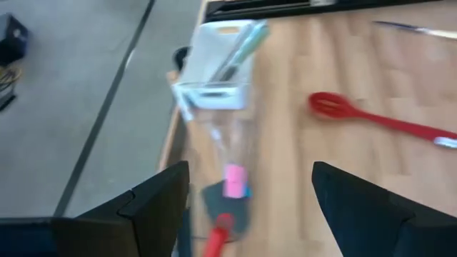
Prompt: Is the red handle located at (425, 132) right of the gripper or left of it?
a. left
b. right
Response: b

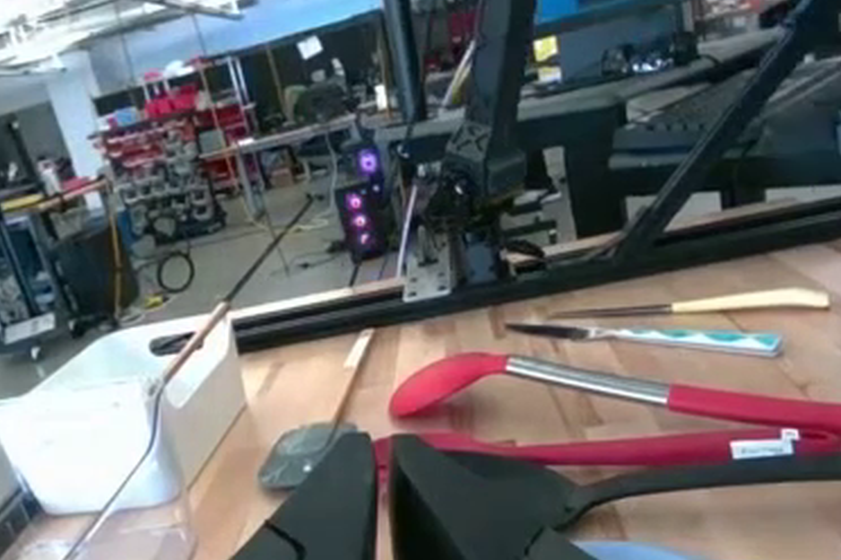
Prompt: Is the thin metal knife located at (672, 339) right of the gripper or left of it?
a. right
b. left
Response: a

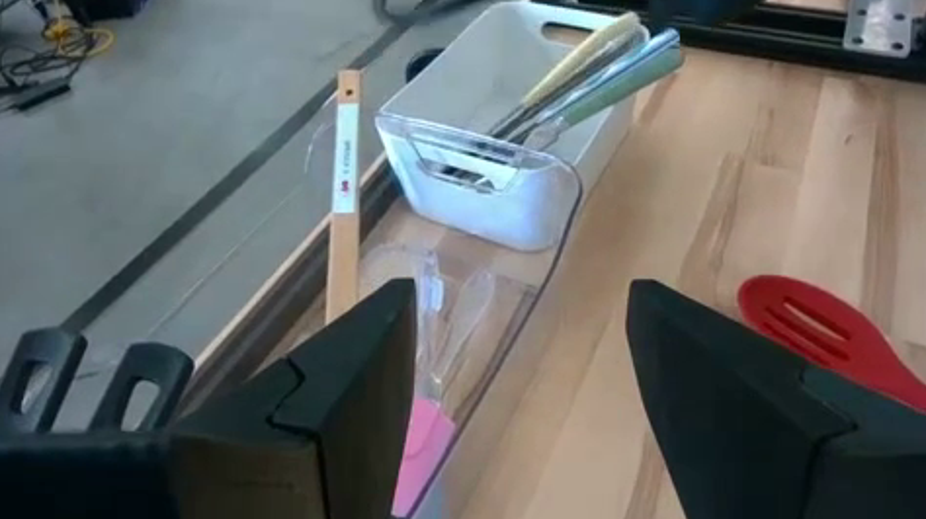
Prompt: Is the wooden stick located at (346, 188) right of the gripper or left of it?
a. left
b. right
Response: a

